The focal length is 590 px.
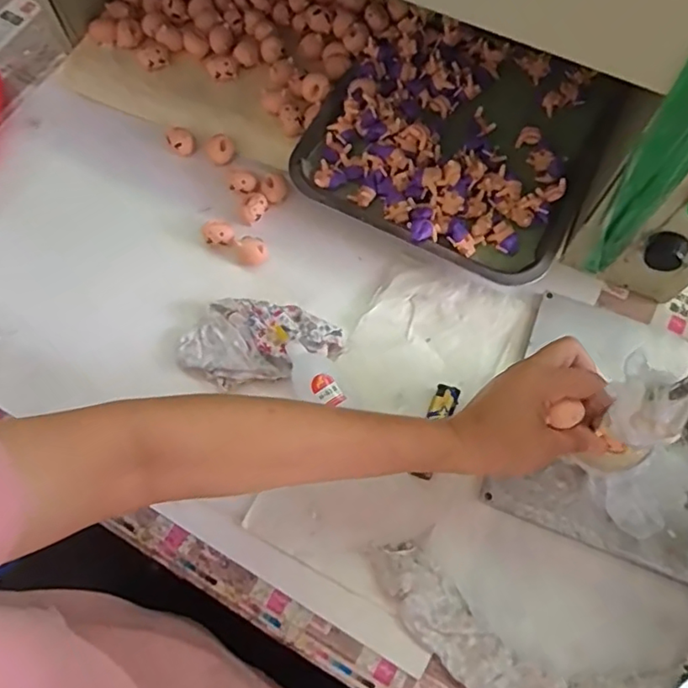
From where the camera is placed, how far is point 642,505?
1.504 ft

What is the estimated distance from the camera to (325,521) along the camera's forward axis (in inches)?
18.61

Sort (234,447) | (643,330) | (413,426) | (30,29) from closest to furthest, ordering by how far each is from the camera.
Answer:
(234,447)
(413,426)
(643,330)
(30,29)

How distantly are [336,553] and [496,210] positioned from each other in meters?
0.339

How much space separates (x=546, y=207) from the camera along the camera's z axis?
543 millimetres

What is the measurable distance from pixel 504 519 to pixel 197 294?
334 mm

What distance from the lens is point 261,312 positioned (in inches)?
20.45

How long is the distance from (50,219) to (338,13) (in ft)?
1.181

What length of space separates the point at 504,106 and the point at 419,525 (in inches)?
16.49

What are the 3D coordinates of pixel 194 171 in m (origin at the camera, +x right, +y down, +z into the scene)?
(-0.150, -0.174, 0.589)

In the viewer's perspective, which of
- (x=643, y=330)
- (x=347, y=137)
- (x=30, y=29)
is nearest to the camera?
(x=643, y=330)

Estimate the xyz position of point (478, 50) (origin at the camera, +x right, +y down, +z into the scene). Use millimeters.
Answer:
(142, -309, 617)

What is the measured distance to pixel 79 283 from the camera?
21.03 inches

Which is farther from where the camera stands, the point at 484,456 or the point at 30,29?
the point at 30,29

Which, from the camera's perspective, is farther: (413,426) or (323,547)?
(323,547)

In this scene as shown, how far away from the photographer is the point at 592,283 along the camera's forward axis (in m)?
0.547

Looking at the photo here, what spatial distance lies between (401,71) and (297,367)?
325mm

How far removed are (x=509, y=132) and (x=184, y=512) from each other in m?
0.469

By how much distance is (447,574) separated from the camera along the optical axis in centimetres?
44.9

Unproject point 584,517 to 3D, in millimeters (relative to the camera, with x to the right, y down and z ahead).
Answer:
(190, 137, 462)

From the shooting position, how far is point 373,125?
1.874 ft

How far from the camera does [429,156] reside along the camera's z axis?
563 millimetres

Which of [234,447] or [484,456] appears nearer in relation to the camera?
[234,447]
